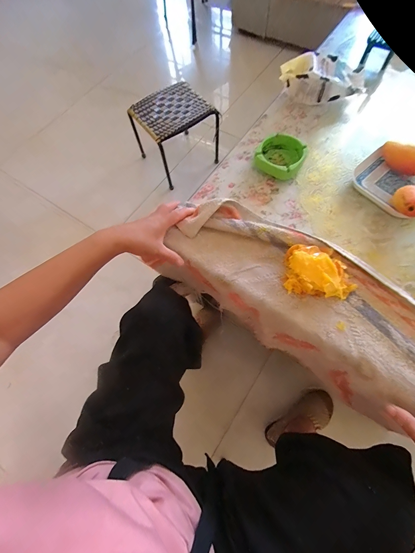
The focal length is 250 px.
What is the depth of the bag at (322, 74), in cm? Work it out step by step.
Edge pixels: (282, 83), (362, 70)
True size ≈ 18.4 cm
Size in the image = √((362 − 282)² + (83 − 70)²) = 81 px
Distance = focal length × true size / size in the image = 250 × 18.4 / 81 = 56.8 cm
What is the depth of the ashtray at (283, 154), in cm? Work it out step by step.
Edge pixels: (258, 145), (301, 166)
True size ≈ 9.9 cm
Size in the image = √((301 − 258)² + (166 − 145)²) = 48 px
Distance = focal length × true size / size in the image = 250 × 9.9 / 48 = 51.6 cm
